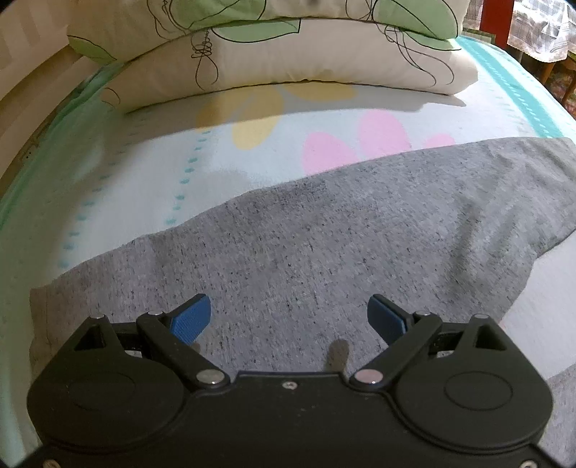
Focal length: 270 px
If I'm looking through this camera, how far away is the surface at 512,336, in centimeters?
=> It's about 15.7 centimeters away.
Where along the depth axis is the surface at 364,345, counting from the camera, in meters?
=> It's about 0.166 meters away.
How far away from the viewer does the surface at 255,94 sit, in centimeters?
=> Around 36.6 centimeters.
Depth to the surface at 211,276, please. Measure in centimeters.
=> Its depth is about 20.6 centimeters.
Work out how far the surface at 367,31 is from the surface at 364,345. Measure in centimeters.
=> ~38.4 centimeters
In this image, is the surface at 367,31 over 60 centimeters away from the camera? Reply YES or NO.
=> NO.
